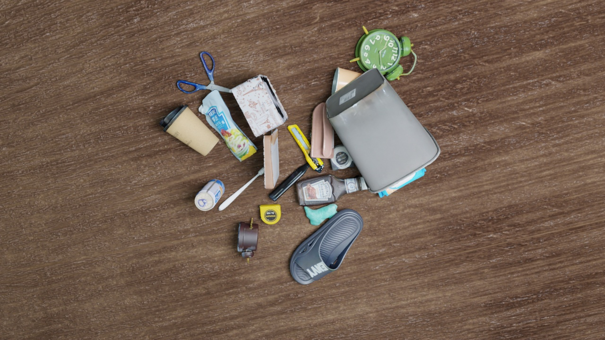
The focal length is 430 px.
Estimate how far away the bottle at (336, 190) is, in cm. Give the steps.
Edges: (297, 194), (365, 183)
Physical span parallel to the image plane: about 18.8 cm
Apparent span = sqrt((365 - 297)^2 + (194 - 183)^2) = 69 px
Depth = focal length * physical span / apparent span = 430 * 18.8 / 69 = 117.2 cm
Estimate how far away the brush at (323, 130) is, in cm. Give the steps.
Edges: (324, 102), (321, 158)
Physical span parallel to the image plane: about 14.5 cm
Apparent span = sqrt((324 - 321)^2 + (158 - 102)^2) = 56 px
Depth = focal length * physical span / apparent span = 430 * 14.5 / 56 = 111.3 cm
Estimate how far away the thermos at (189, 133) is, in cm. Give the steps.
Edges: (170, 112), (208, 152)
Physical span parallel to the image plane: about 14.7 cm
Apparent span = sqrt((208 - 170)^2 + (152 - 112)^2) = 55 px
Depth = focal length * physical span / apparent span = 430 * 14.7 / 55 = 114.9 cm
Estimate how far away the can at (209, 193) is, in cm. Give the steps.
Edges: (222, 182), (197, 208)
Physical span parallel to the image plane: about 9.5 cm
Apparent span = sqrt((222 - 197)^2 + (208 - 182)^2) = 36 px
Depth = focal length * physical span / apparent span = 430 * 9.5 / 36 = 113.5 cm
